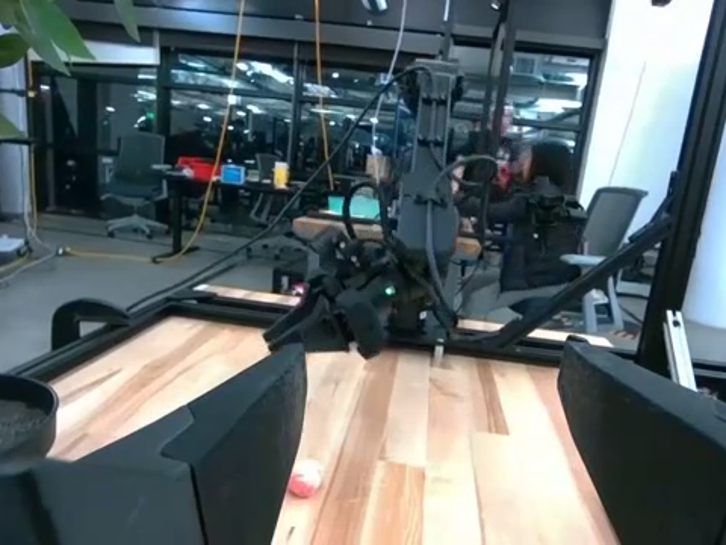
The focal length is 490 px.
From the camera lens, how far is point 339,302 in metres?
0.46

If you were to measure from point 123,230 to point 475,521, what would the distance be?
531.7cm

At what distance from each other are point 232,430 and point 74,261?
4.75 meters

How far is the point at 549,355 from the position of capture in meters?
0.73

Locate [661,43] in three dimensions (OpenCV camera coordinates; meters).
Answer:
(2.535, -1.945, 4.020)

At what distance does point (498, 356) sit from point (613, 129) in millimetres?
4361

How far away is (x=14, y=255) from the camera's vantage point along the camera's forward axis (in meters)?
3.79

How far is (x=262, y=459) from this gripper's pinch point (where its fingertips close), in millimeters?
44

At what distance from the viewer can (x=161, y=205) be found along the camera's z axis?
4.98 metres

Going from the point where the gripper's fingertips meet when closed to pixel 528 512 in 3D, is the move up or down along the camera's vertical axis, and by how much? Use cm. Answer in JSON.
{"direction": "down", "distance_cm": 18.2}

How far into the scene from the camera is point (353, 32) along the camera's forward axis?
4502 millimetres

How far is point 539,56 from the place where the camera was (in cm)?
460.1

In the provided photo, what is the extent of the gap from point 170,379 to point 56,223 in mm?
5223

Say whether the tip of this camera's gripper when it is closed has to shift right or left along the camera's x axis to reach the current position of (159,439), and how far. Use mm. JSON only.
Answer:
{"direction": "left", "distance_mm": 41}

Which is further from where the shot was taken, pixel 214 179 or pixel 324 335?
pixel 214 179

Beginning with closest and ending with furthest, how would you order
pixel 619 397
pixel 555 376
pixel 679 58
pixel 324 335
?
pixel 619 397 → pixel 324 335 → pixel 555 376 → pixel 679 58

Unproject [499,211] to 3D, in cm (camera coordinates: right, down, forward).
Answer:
(59.9, -26.7, 211.7)

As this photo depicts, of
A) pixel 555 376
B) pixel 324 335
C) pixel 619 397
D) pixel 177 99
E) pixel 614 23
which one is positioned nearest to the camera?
pixel 619 397

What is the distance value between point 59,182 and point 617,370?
5955 mm

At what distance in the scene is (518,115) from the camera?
15.398ft

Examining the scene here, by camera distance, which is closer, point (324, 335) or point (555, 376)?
point (324, 335)

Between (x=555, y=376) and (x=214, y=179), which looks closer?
(x=555, y=376)

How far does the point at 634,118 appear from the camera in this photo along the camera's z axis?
13.735 ft

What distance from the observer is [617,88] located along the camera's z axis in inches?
168.49

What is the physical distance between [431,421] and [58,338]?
507 mm

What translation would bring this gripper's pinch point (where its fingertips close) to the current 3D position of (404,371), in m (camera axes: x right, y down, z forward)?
(0.042, 0.115, 0.558)

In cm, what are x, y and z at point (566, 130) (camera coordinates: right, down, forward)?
(196.9, -136.7, 464.4)
